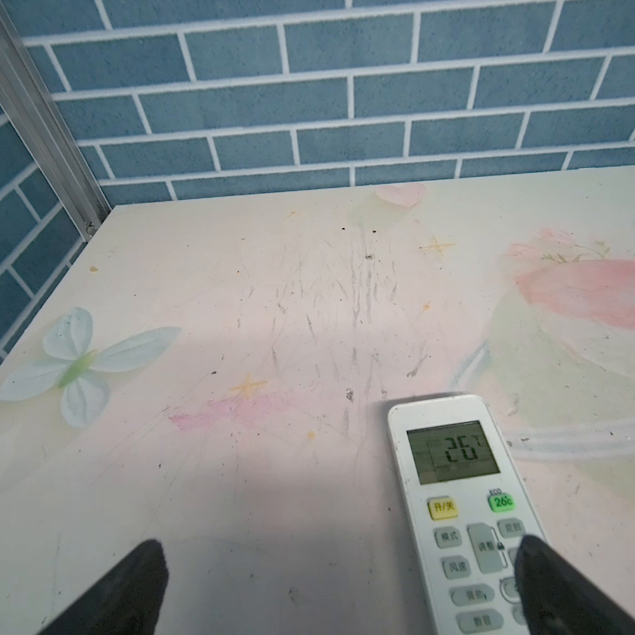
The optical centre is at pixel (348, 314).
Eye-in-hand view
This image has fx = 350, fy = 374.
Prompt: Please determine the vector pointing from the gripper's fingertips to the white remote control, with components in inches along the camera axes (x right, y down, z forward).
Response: 2.3, 0.4, 2.7

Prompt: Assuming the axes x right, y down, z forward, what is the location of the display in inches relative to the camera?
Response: 2.2, 1.9, 6.9

